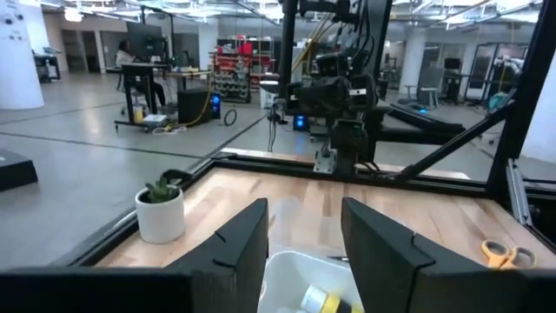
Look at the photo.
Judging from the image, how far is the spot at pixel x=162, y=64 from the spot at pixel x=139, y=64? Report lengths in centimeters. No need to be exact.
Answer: approximately 32 cm
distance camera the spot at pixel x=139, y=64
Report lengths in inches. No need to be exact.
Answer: approximately 154 in
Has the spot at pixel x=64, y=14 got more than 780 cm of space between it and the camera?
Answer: no
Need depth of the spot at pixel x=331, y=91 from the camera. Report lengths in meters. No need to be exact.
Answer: approximately 0.50 m
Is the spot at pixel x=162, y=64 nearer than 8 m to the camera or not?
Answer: yes
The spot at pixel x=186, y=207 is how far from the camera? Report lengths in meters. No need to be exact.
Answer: approximately 0.58 m
